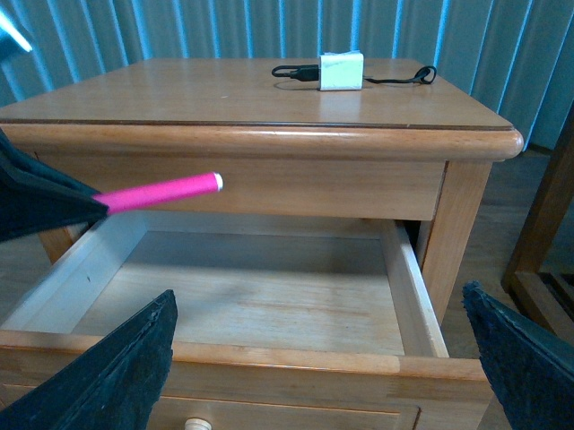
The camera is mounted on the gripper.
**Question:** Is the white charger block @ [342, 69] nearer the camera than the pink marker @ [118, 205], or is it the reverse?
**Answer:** the pink marker

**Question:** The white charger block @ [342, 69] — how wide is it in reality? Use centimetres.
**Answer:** 4.7 cm

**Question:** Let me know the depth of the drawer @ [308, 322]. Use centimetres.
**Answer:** 38.4 cm

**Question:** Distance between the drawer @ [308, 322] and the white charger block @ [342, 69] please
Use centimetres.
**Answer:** 27.5 cm

